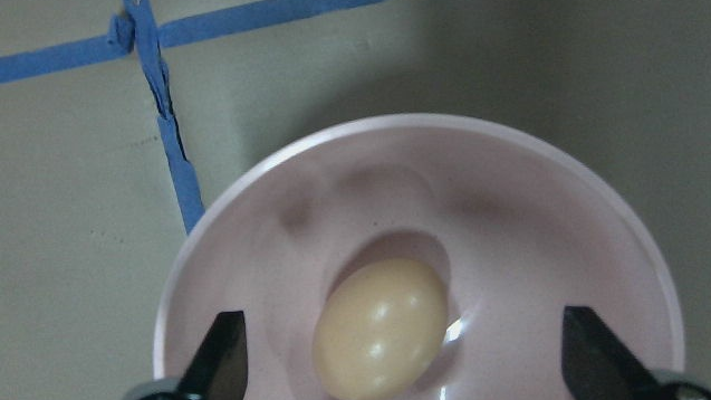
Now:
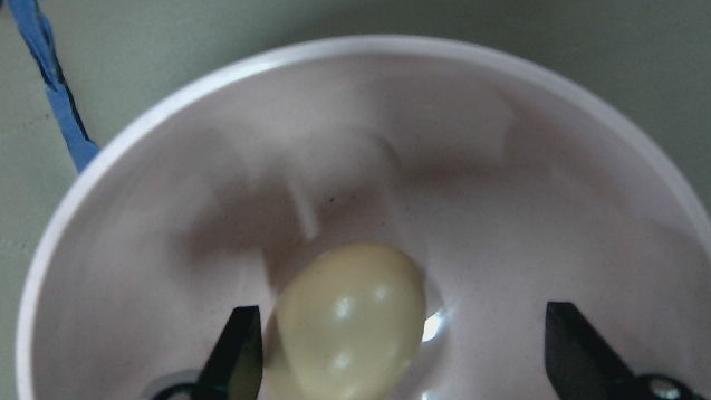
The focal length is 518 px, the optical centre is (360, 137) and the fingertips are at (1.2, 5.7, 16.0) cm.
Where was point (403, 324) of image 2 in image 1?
[427, 328]
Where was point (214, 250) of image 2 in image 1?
[283, 256]
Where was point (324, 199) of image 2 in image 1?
[369, 223]
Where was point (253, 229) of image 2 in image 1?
[313, 242]
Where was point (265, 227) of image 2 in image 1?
[321, 241]
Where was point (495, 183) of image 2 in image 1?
[509, 221]
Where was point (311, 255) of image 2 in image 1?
[356, 265]
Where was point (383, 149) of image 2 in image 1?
[420, 186]
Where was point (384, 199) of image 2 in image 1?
[418, 225]
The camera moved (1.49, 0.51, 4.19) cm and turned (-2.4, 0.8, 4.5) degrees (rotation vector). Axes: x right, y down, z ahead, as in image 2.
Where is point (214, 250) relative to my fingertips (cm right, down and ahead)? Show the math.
Same point in image 1: (283, 256)
Lens distortion: small
Corrected for the turn = (283, 256) rotated by (2.4, -0.8, -4.5) degrees = (285, 239)
Shift in x = 285 − 214 = 71 px
Pixels from centre = 285 − 360 = -75 px
Depth = (focal length × move right − pixels from centre × move ahead) ÷ shift = (518 × 1.49 − (-75) × 4.19) ÷ 71 = (771.82 − (-314.25)) ÷ 71 = 1086.07 ÷ 71 = 15.3 cm
Right of the camera = (x − centre x) × depth ÷ focal length = (214 − 360) × 15.3 ÷ 518 = -4.3 cm
Down from the camera = (y − centre y) × depth ÷ focal length = (250 − 137) × 15.3 ÷ 518 = 3.3 cm
From the fingertips = (right, down, depth) − fingertips = (-4.3, 3.3, 15.3) − (1.2, 5.7, 16.0) = (-5.5, -2.4, -0.7) cm
Between the fingers? no
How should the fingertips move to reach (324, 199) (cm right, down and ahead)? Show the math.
Same point in image 1: (369, 223)
Lens distortion: small
Corrected for the turn = (369, 223) rotated by (2.4, -0.8, -4.5) degrees = (368, 200)
Shift in x = 368 − 324 = 44 px
Pixels from centre = 368 − 360 = 8 px
Depth = (focal length × move right − pixels from centre × move ahead) ÷ shift = (518 × 1.49 − 8 × 4.19) ÷ 44 = (771.82 − 33.52) ÷ 44 = 738.3 ÷ 44 = 16.8 cm
Right of the camera = (x − centre x) × depth ÷ focal length = (324 − 360) × 16.8 ÷ 518 = -1.2 cm
Down from the camera = (y − centre y) × depth ÷ focal length = (199 − 137) × 16.8 ÷ 518 = 2.0 cm
From the fingertips = (right, down, depth) − fingertips = (-1.2, 2.0, 16.8) − (1.2, 5.7, 16.0) = (-2.4, -3.7, 0.8) cm
Between the fingers? no
